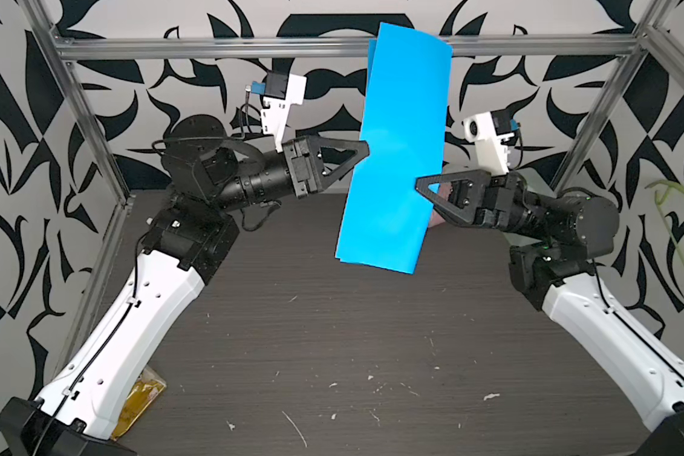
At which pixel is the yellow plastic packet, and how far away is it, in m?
(145, 390), 0.878 m
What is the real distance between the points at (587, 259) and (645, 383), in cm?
13.5
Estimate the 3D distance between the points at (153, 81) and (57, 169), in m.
0.280
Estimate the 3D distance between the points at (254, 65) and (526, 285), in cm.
72.1
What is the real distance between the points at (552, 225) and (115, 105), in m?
0.948
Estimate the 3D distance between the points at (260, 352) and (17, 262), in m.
0.491
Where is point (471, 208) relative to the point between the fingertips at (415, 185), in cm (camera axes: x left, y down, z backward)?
-6.5, 2.7, 0.8
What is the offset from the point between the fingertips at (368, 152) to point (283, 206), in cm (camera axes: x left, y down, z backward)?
10.5, 6.5, -1.4
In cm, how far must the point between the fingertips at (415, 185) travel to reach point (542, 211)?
16.0
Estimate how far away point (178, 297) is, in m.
0.471
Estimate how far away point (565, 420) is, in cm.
86.2
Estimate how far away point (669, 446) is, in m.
0.421
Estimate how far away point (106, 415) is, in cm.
41.9
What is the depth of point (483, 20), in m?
0.922
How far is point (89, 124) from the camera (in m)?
1.067
